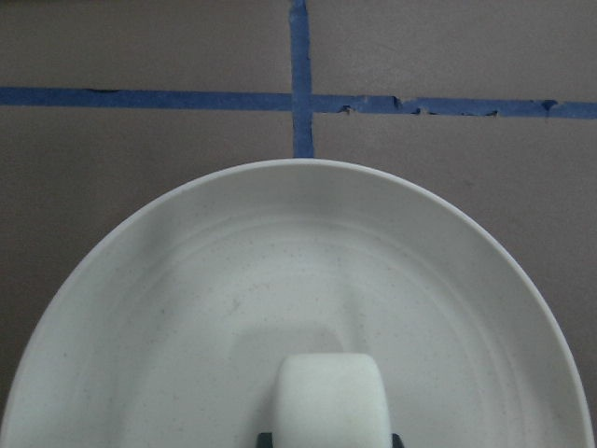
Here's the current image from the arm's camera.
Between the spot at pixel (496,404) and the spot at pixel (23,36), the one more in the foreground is the spot at pixel (496,404).
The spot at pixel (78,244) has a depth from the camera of 18.6 cm.
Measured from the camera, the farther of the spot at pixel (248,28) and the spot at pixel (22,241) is the spot at pixel (248,28).
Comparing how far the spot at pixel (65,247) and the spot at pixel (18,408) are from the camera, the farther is the spot at pixel (65,247).
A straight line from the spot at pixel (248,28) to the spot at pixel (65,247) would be 14.0 cm long.
